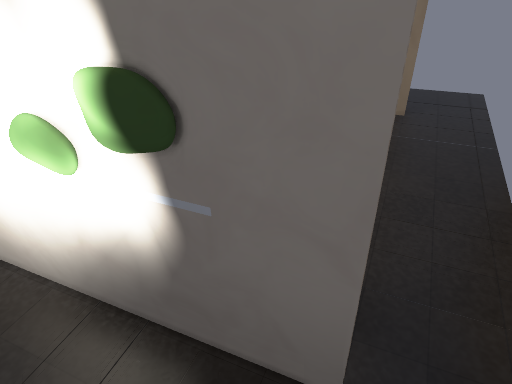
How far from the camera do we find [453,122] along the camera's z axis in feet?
14.186

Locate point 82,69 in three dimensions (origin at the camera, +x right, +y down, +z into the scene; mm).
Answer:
(-605, -427, 1204)

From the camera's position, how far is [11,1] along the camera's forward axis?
120.0 cm

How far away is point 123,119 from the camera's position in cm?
118.3

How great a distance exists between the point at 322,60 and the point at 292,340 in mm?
1286

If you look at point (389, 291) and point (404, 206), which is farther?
point (404, 206)

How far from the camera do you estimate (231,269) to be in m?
1.528

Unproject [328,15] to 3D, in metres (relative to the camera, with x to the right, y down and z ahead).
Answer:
(0.172, -0.419, 0.819)

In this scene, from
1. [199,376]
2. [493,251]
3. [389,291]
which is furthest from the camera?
[493,251]

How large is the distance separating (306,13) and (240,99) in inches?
12.07

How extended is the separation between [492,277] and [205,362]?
195.2cm

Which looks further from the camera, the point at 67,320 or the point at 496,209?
the point at 496,209

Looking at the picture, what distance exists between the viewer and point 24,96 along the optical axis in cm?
145.8

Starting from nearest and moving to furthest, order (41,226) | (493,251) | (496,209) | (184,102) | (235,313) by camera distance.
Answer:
(184,102), (235,313), (41,226), (493,251), (496,209)

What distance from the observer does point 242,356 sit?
1930mm

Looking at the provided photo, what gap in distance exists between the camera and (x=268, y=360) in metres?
1.835

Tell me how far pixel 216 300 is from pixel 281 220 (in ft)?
2.326

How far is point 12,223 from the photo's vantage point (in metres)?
2.221

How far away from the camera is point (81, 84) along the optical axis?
120.1cm

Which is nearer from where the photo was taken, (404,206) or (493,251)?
(493,251)

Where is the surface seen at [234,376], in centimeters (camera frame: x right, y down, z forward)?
(-11.6, 99.5, 186.1)

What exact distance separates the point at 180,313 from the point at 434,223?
2.098m

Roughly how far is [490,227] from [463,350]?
1223mm
